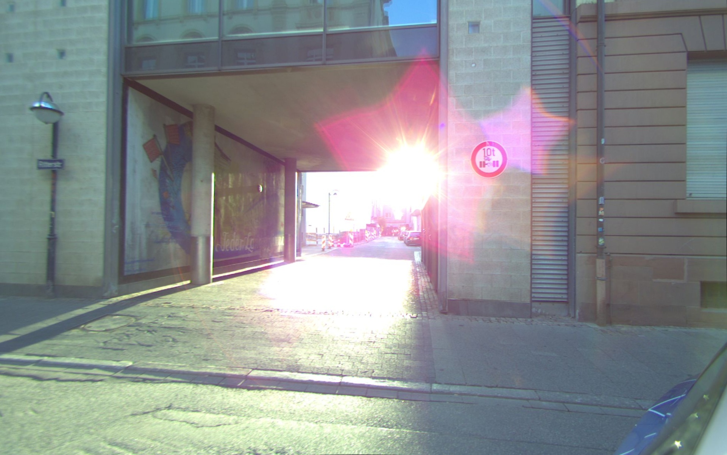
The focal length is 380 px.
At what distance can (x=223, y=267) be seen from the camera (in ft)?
37.5

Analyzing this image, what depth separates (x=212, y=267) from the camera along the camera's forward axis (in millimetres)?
10758

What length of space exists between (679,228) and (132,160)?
9.75 metres

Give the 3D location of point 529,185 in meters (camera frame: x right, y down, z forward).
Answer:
(2.73, -0.58, 6.01)

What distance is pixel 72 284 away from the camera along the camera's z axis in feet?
23.7

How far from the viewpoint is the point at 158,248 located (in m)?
8.48

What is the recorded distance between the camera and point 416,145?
13536 mm

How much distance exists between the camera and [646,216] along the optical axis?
5.74 metres

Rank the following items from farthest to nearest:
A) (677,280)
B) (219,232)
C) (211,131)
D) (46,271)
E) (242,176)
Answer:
(242,176), (219,232), (211,131), (46,271), (677,280)

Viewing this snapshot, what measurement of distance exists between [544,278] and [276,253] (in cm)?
1155

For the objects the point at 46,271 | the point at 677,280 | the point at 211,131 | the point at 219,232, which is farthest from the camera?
the point at 219,232

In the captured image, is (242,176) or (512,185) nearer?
(512,185)

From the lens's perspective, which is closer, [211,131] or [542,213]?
[542,213]

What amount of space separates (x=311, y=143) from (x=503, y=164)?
27.9 ft

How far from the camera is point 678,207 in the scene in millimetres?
5638

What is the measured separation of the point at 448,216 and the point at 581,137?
2331 mm

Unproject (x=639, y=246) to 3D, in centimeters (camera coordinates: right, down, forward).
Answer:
(430, 34, 576)

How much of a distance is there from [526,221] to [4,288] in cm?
989

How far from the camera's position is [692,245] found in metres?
5.63

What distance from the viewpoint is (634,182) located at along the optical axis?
5.74 m

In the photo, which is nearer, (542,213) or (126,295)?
(542,213)

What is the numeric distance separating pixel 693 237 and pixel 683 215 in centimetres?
34

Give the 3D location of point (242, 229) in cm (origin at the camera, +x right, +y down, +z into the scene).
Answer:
(-389, 19, 1258)
